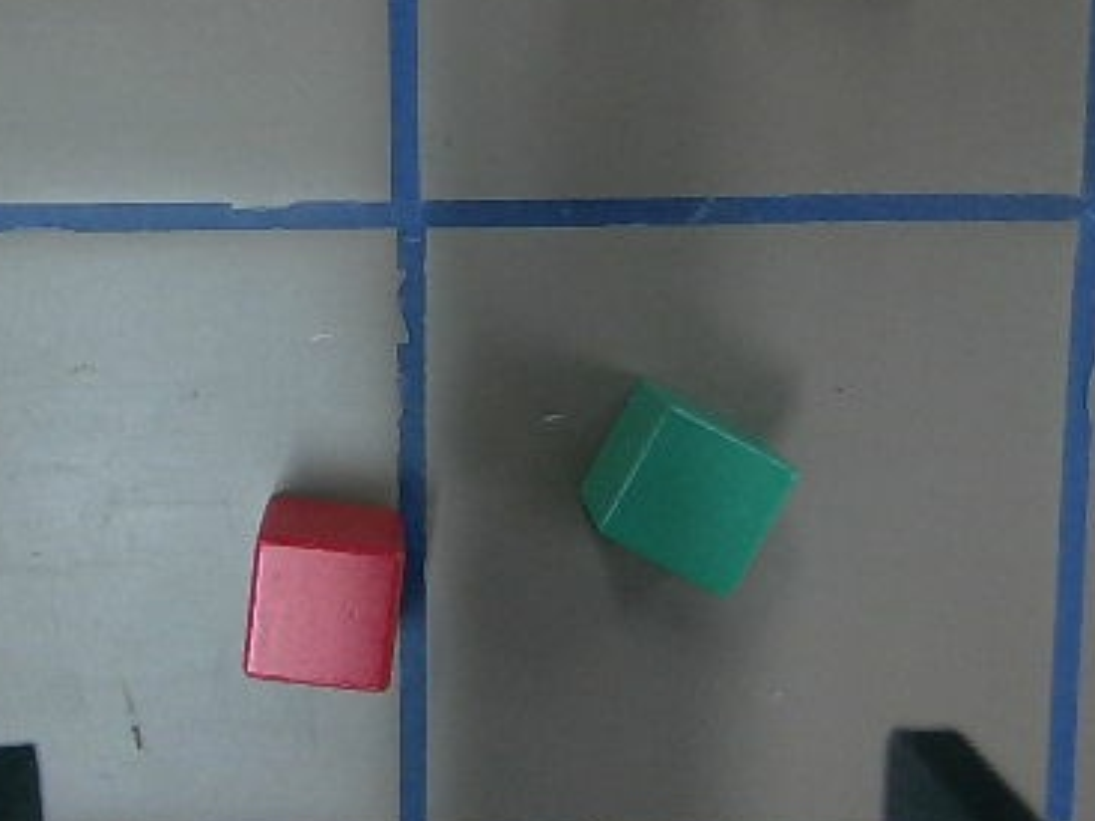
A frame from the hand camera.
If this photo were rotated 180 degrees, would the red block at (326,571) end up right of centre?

Yes

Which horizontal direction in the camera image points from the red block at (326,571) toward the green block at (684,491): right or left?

Right

